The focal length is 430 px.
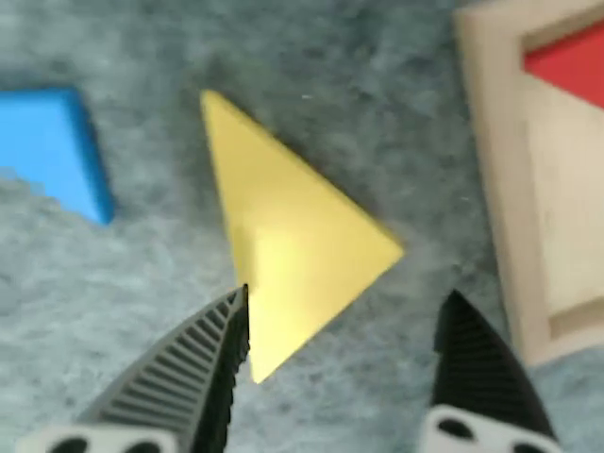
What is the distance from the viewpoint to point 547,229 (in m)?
0.13

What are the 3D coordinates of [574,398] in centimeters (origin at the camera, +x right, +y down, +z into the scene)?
(11.3, 7.0, 17.5)

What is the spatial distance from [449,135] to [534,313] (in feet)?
0.23

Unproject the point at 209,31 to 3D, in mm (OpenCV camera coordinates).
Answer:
(-20, -43, 93)

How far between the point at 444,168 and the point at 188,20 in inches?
2.86

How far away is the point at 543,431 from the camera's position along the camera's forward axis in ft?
0.24

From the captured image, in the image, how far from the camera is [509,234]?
11.9 centimetres

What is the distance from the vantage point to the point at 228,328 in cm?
10.3

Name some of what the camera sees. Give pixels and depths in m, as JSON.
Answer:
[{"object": "yellow triangle", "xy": [283, 245], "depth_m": 0.119}, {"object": "tray wall", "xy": [492, 170], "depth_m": 0.111}]

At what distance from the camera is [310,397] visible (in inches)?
6.39

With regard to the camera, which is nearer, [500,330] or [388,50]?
[388,50]

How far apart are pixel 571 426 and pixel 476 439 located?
0.15 m

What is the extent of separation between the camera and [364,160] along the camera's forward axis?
11.2cm

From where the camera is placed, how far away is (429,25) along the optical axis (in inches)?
3.79

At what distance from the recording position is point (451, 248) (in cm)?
12.9

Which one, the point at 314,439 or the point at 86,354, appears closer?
the point at 86,354

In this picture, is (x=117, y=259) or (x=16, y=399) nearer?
(x=117, y=259)

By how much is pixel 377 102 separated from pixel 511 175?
41 millimetres
